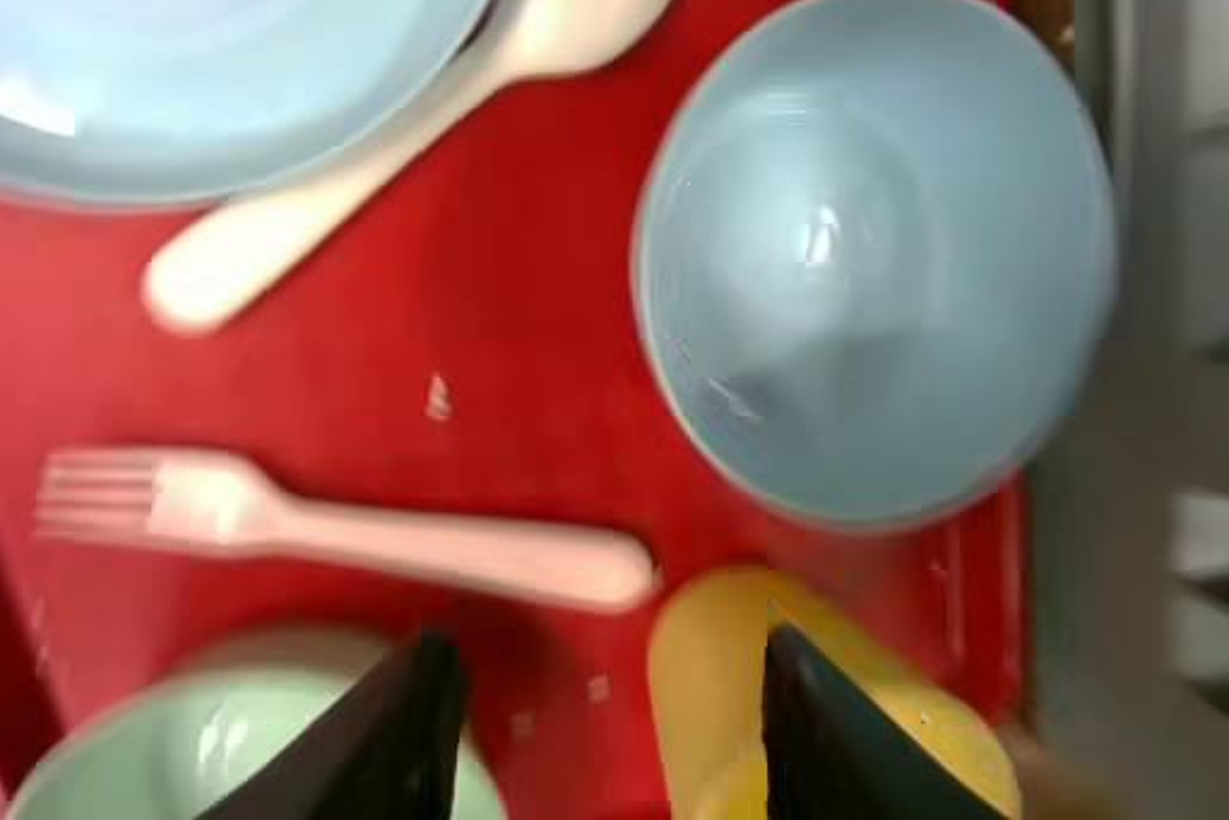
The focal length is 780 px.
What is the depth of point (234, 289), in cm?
19.2
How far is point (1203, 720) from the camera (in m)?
0.210
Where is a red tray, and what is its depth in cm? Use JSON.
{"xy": [13, 359], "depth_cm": 19.2}
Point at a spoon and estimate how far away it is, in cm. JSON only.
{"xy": [583, 1], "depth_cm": 18.7}
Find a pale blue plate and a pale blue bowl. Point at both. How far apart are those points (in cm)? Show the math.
Pale blue plate: at (97, 78), depth: about 18.0 cm
Pale blue bowl: at (879, 229), depth: about 22.0 cm
Difference in the image plane: about 19.7 cm
Depth difference = 22.0 - 18.0 = 4.0 cm
Total distance = sqrt(difference in the image plane^2 + depth difference^2) = sqrt(19.7^2 + 4.0^2) = 20.1 cm
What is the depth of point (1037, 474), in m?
0.246
